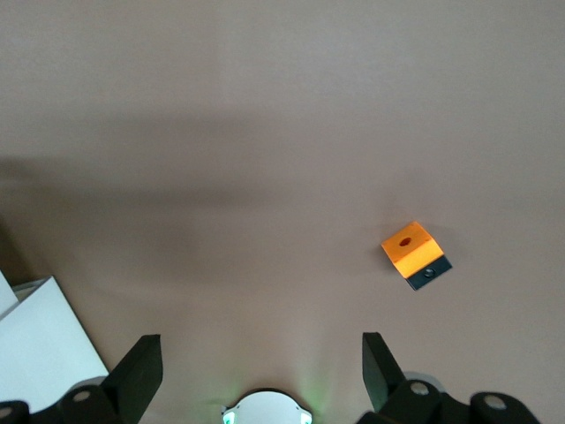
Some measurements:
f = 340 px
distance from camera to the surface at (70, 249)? Somewhere near 59.2 centimetres.
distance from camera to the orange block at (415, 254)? Somewhere near 52.5 centimetres.
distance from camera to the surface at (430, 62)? Somewhere near 49.5 centimetres.
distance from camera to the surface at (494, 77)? Somewhere near 50.3 centimetres.
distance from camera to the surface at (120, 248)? Somewhere near 59.2 centimetres.
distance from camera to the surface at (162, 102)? Somewhere near 50.9 centimetres.
